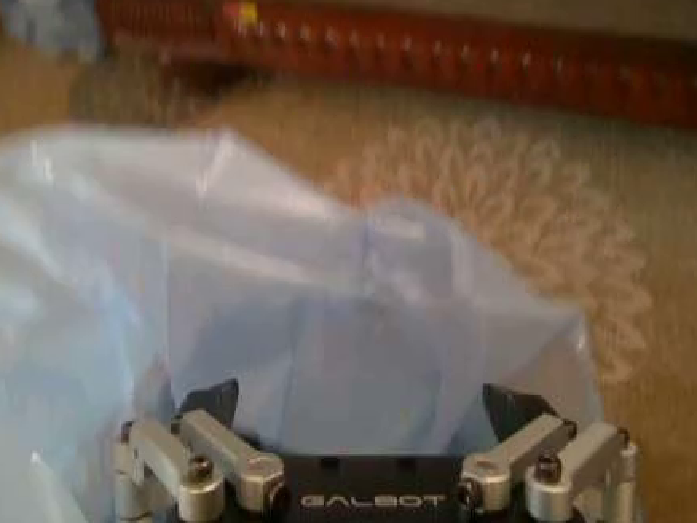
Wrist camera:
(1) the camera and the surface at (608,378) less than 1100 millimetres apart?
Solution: Yep
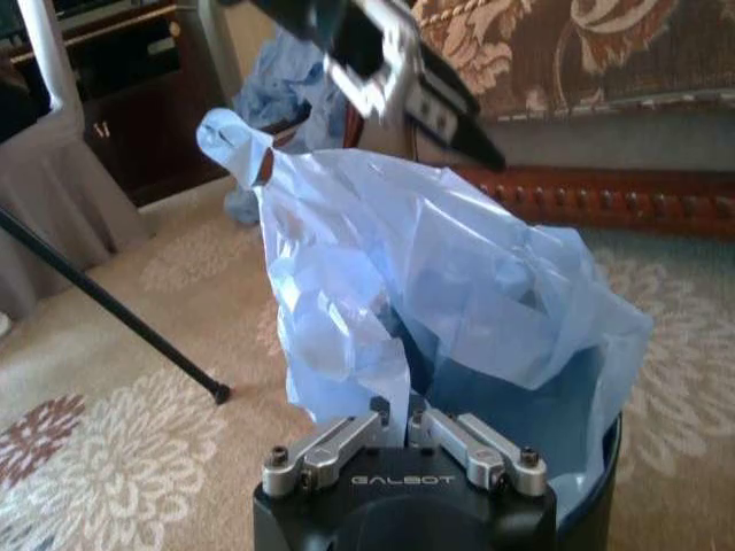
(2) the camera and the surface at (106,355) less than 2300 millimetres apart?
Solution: Yep
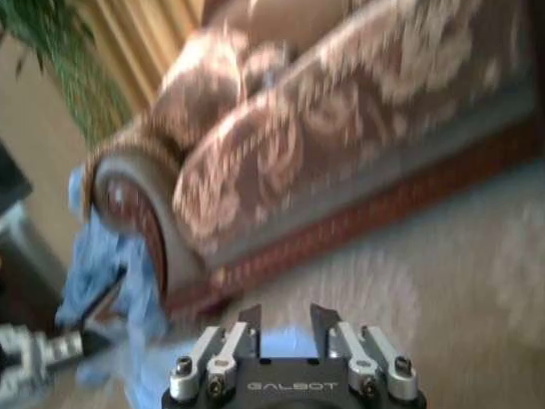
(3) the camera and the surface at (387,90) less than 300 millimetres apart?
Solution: Nope
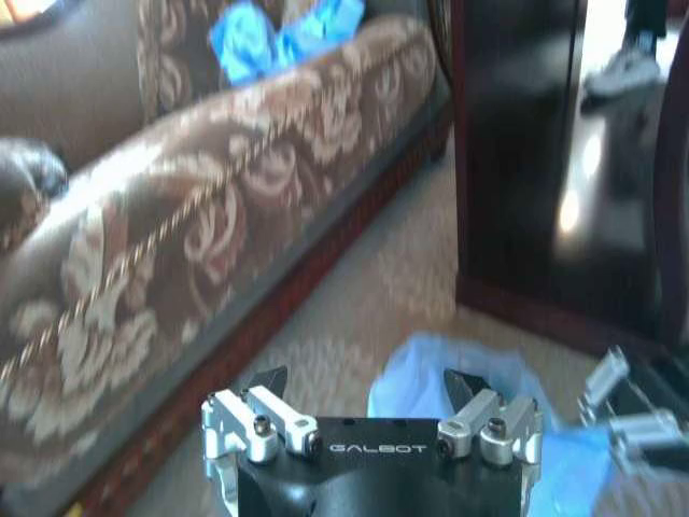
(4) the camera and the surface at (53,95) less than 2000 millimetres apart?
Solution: Yep
